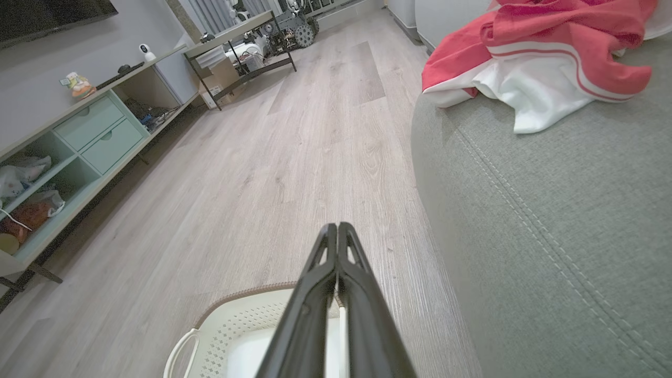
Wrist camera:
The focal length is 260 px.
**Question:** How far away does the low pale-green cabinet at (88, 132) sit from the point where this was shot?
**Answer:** 52.7 inches.

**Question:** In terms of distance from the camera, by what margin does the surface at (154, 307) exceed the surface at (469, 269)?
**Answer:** By about 19.9 inches.

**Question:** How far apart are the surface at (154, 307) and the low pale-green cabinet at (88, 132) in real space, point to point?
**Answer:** The distance is about 44.6 inches.

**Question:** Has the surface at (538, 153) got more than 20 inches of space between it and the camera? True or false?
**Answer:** false

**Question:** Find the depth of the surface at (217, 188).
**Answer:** 47.5 inches from the camera.

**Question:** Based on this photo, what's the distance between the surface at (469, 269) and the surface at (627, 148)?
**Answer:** About 6.7 inches apart.

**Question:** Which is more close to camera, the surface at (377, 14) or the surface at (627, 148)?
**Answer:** The surface at (627, 148) is closer.

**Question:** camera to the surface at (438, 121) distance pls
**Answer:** 14.7 inches or so.

